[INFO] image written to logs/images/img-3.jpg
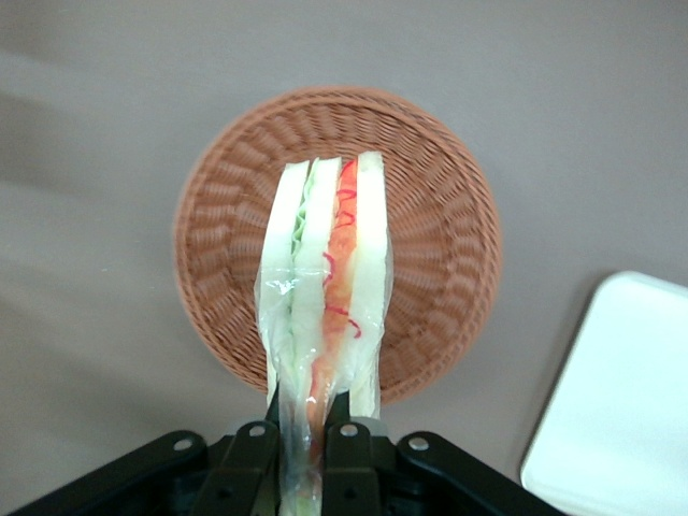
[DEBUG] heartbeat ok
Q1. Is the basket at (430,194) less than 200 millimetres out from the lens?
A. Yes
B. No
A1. B

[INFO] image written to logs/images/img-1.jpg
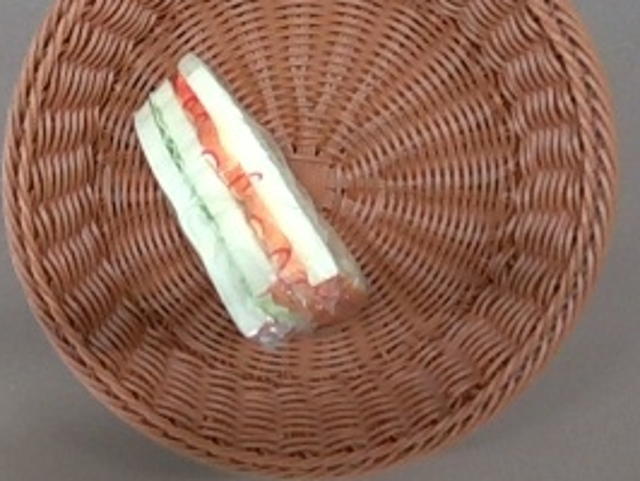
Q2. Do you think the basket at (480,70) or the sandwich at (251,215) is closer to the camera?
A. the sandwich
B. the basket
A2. A

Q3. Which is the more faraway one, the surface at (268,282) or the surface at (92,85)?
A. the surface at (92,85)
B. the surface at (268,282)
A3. A

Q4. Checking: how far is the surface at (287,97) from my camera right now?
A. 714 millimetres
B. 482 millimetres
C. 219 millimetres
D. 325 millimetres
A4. B

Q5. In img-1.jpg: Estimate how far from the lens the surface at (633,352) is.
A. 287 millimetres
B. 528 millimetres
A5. B

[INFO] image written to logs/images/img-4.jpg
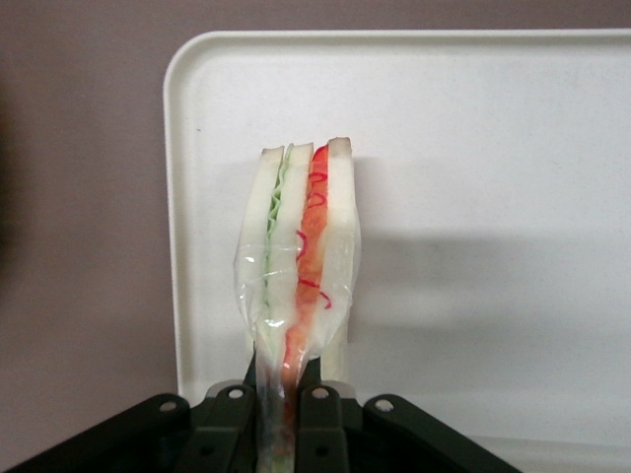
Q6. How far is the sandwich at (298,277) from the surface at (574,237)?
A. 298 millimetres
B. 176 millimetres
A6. B

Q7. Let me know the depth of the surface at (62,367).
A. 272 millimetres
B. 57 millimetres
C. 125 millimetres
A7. A

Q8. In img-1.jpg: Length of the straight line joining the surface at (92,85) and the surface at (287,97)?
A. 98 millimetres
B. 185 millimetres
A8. A

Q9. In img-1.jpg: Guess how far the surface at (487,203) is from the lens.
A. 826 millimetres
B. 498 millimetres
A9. B

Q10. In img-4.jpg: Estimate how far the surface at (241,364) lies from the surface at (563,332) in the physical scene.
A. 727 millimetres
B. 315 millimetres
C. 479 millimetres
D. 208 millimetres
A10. D

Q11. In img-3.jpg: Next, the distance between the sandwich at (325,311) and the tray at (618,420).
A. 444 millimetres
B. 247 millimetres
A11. A

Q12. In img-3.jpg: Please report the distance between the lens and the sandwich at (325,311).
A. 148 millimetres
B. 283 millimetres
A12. A

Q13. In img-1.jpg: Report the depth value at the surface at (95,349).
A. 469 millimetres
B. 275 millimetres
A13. A

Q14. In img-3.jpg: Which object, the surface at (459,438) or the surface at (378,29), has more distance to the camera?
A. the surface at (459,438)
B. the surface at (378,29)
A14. A

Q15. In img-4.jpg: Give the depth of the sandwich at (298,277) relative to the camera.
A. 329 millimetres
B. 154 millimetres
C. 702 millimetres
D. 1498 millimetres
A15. B

